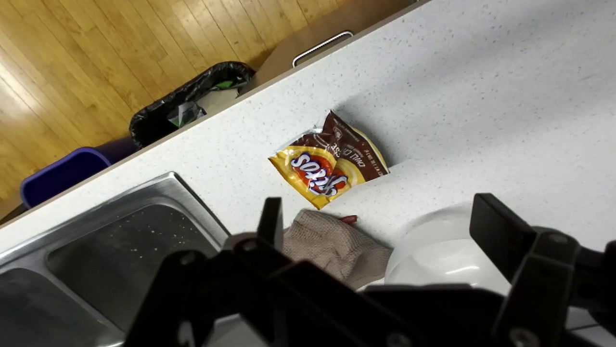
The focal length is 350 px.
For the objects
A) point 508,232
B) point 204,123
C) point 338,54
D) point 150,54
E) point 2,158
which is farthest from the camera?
point 2,158

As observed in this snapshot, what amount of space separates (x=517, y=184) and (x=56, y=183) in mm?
1613

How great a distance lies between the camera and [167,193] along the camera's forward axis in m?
0.552

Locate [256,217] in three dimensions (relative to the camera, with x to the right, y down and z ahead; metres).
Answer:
(-0.085, 0.069, 0.561)

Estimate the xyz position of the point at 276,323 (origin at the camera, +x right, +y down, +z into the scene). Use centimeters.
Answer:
(-1.0, 4.2, 10.0)

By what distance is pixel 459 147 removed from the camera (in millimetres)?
463

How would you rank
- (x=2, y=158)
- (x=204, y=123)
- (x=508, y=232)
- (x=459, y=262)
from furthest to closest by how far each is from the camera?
(x=2, y=158)
(x=459, y=262)
(x=204, y=123)
(x=508, y=232)

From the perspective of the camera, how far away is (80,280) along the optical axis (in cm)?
69.3

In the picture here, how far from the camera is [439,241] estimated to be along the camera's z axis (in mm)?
462

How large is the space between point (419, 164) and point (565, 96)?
18.1 cm

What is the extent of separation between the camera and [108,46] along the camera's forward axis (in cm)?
134.3

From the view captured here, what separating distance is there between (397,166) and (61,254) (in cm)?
63.2

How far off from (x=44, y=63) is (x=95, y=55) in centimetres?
22.9

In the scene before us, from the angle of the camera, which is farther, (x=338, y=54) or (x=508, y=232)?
(x=338, y=54)

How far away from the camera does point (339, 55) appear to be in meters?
0.415

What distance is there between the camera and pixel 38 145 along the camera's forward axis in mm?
1624

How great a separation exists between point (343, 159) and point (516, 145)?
0.221 meters

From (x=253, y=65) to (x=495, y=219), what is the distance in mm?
1300

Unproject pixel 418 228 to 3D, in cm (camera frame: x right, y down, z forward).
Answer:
(15.8, 7.9, 51.5)

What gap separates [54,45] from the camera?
1362 millimetres

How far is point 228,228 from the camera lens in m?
0.578

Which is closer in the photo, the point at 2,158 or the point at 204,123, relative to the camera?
the point at 204,123

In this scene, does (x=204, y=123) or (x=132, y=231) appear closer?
(x=204, y=123)
